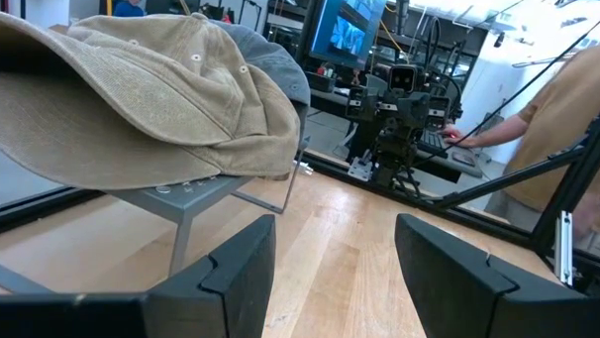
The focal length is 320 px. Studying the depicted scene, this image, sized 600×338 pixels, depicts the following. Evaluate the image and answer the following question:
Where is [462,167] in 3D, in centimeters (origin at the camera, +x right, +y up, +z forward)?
(53.0, 0.7, 103.1)

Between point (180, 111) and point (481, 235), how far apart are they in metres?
0.695

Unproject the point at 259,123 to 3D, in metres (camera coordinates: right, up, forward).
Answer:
(-0.036, 0.041, 0.290)

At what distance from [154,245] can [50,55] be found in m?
0.235

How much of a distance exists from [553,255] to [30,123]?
0.856 metres

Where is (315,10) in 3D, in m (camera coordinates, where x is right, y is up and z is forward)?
(0.052, 0.539, 1.085)

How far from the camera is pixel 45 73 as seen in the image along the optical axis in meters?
0.200

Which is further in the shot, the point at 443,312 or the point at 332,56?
the point at 332,56

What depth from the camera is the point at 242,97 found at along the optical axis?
290 millimetres

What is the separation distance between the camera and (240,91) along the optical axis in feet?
0.954

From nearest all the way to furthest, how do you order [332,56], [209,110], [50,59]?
[50,59] < [209,110] < [332,56]

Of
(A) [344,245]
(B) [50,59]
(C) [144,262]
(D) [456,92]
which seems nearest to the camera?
(B) [50,59]

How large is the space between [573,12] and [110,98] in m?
5.986

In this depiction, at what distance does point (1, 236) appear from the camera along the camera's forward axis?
1.063 feet

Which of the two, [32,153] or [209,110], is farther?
[209,110]

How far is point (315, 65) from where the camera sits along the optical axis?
48.49 inches

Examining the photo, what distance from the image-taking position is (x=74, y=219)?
14.90 inches

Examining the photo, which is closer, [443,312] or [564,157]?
[443,312]

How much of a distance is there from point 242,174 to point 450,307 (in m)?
0.202

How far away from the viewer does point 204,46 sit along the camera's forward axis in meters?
0.298

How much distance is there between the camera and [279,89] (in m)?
0.309

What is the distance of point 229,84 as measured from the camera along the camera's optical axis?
0.279 meters

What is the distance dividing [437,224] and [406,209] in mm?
69
